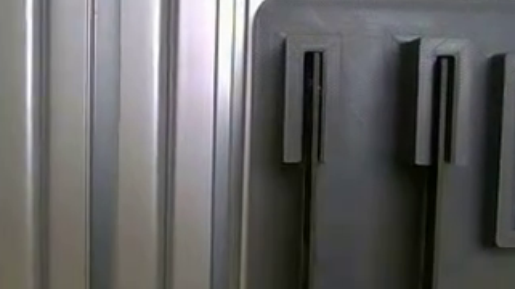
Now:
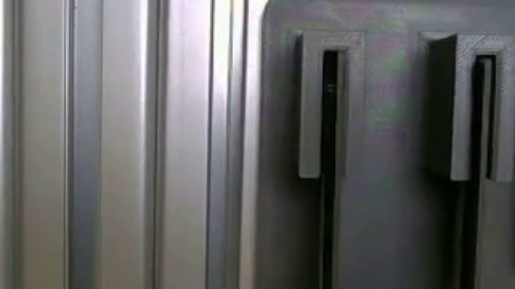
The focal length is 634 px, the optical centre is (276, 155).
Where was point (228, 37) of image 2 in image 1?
[230, 40]
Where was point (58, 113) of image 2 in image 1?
[81, 106]
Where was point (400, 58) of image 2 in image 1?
[380, 59]
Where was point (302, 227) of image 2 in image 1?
[294, 206]
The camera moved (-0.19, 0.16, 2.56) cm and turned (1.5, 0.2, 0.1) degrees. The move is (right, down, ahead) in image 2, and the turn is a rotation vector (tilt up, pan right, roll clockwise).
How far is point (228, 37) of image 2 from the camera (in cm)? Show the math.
Match in image 1: (230, 40)
Lens distortion: small
With the camera's turn undone = (230, 40) rotated by (-1.5, -0.2, -0.1) degrees = (228, 57)
Parallax in y = 57 - 37 = 20 px
Pixels from centre = 57 - 155 = -98 px
Depth = (focal length * move down - pixels from centre * move ahead) / parallax = (634 * 0.16 - (-98) * 2.56) / 20 = (101.44 - (-250.88)) / 20 = 352.32 / 20 = 17.6 cm
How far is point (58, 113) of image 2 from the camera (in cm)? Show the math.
Match in image 1: (81, 106)
Lens distortion: small
With the camera's turn undone = (81, 106) rotated by (-1.5, -0.2, -0.1) degrees = (79, 123)
Parallax in x = 79 - 58 = 21 px
Pixels from centre = 79 - 276 = -197 px
Depth = (focal length * move right - pixels from centre * move ahead) / parallax = (634 * (-0.19) - (-197) * 2.56) / 21 = (-120.46 - (-504.32)) / 21 = 383.86 / 21 = 18.3 cm
